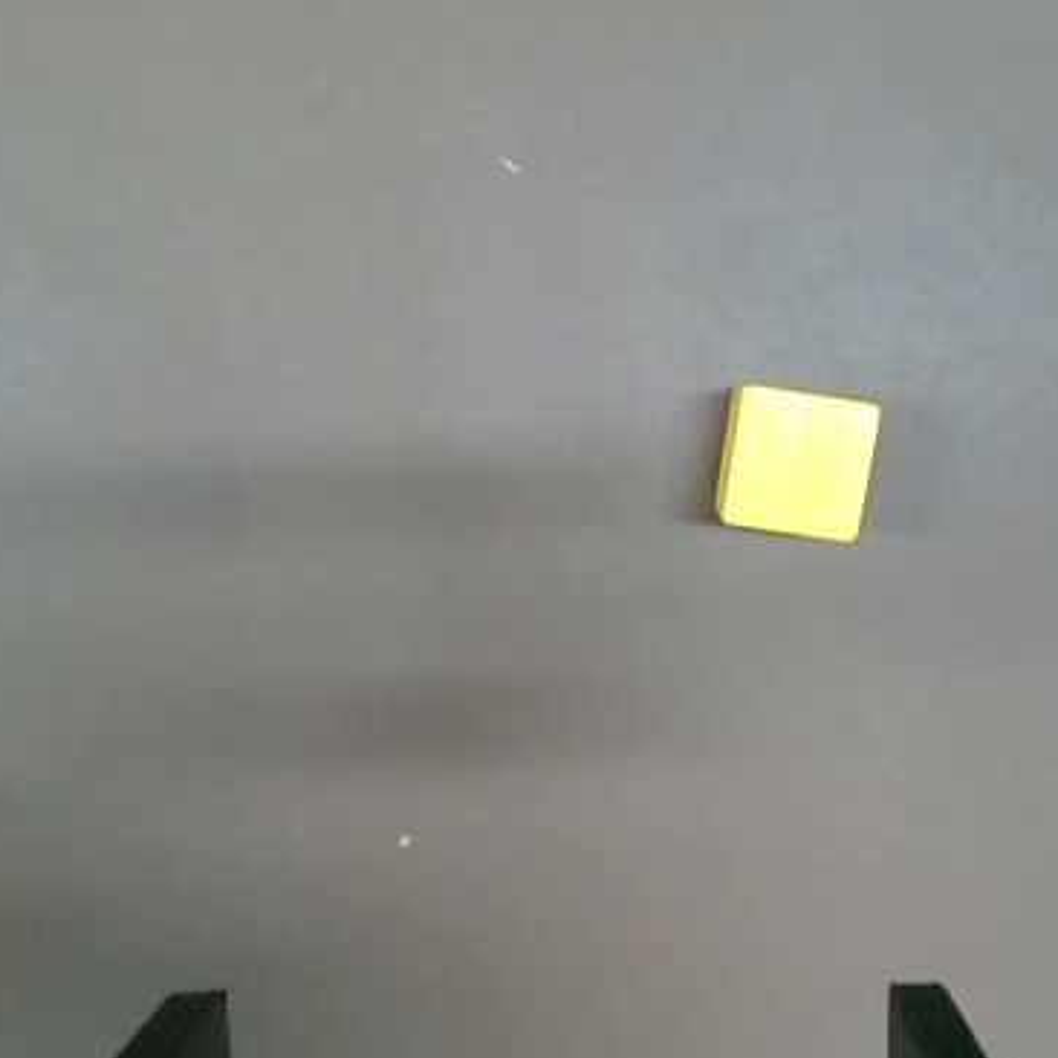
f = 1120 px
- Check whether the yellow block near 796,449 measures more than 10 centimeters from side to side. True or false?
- false
